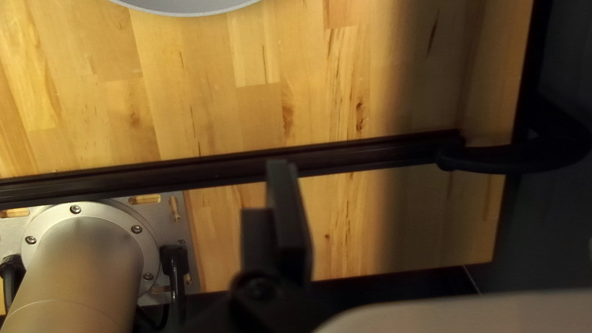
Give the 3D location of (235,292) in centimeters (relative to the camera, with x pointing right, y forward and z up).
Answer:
(-1.1, 10.0, -2.3)

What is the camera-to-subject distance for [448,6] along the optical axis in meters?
0.426

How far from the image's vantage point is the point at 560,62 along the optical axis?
552mm

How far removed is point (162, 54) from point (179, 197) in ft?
0.422

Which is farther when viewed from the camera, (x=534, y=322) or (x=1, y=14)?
(x=1, y=14)

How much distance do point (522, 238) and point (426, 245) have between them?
0.553 feet

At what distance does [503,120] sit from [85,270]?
0.360 meters

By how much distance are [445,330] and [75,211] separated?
1.429 ft

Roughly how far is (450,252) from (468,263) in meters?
0.027

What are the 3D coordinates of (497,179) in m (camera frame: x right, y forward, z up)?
(0.177, 0.512, -0.013)

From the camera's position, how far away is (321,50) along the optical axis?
0.429 metres

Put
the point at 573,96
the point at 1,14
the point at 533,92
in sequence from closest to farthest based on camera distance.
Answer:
the point at 1,14 < the point at 533,92 < the point at 573,96

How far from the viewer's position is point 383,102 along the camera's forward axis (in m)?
0.459

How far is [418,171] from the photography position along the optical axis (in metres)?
0.496

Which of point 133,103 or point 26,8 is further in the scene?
point 133,103

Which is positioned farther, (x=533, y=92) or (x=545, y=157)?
(x=533, y=92)

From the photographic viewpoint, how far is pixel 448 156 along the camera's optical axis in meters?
0.450

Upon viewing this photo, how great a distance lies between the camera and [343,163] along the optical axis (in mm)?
468

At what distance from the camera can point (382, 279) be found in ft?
1.923

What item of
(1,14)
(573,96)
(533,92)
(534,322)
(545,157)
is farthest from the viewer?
(573,96)

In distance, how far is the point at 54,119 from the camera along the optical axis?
0.426m

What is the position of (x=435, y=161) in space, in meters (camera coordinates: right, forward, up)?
(0.111, 0.460, 0.003)

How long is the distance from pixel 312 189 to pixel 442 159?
0.361 ft
